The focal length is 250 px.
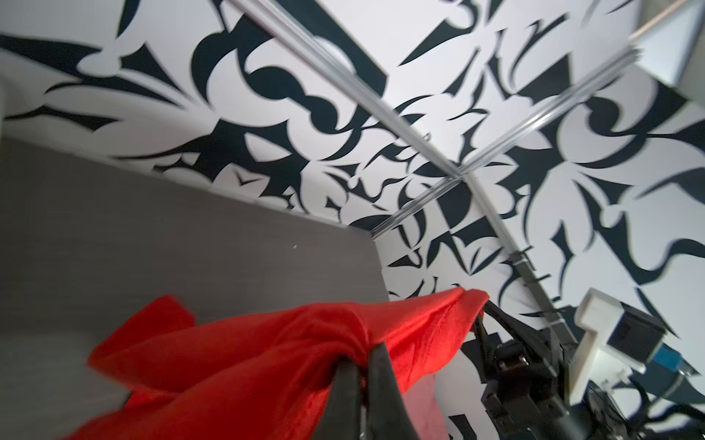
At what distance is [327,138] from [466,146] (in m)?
0.462

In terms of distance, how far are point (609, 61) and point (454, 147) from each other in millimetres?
436

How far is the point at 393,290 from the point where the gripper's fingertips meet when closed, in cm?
94.3

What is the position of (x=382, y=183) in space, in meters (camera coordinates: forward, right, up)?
(0.848, 0.075, 0.091)

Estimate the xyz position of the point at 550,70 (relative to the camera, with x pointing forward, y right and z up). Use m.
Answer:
(0.638, 0.491, 0.342)

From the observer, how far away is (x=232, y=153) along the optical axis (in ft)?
1.933

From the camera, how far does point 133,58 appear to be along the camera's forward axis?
0.397 m

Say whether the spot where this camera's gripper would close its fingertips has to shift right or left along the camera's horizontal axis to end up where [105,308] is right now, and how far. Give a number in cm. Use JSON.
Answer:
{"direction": "left", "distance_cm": 39.3}

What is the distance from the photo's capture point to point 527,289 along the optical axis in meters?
0.701

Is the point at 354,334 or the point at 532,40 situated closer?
the point at 354,334

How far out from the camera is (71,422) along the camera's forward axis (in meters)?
0.311

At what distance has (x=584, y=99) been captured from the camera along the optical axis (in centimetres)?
71.1

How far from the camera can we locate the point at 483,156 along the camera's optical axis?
2.777 ft

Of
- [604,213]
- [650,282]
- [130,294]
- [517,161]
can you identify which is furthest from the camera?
[517,161]

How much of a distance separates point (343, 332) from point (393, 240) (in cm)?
96.4

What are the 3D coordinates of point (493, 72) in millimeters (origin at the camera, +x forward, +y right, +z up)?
(600, 323, 316)

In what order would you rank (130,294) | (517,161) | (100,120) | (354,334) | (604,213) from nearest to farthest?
1. (354,334)
2. (130,294)
3. (100,120)
4. (604,213)
5. (517,161)

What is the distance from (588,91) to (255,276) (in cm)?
101.5

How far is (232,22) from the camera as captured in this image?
1.302 ft

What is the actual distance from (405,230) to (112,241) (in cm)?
85.4

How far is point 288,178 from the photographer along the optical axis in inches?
27.80

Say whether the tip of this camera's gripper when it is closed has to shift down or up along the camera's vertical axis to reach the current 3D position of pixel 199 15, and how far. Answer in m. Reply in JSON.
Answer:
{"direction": "up", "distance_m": 0.333}

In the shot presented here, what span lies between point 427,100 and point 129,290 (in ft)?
2.314

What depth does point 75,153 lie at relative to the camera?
453 millimetres

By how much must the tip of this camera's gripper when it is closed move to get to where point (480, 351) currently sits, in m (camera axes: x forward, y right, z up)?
(0.181, 0.134, -0.095)

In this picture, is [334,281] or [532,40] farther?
[334,281]

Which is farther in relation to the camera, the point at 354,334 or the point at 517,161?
the point at 517,161
